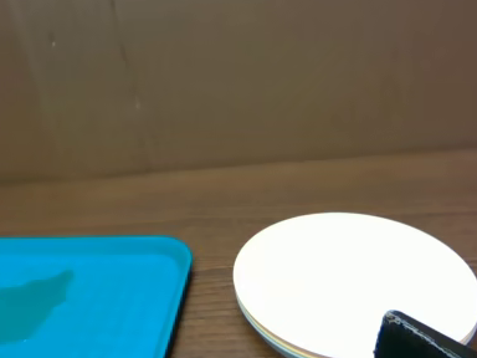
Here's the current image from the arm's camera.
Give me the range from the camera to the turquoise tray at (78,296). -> 397 mm.
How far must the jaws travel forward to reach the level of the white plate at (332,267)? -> 227 mm.
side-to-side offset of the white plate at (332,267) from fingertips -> 134 mm right.
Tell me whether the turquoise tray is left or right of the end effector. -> Left.
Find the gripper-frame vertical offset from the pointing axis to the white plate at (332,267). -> 148 mm down.
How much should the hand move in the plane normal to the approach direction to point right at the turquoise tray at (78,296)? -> 103 mm left; 195 mm down.
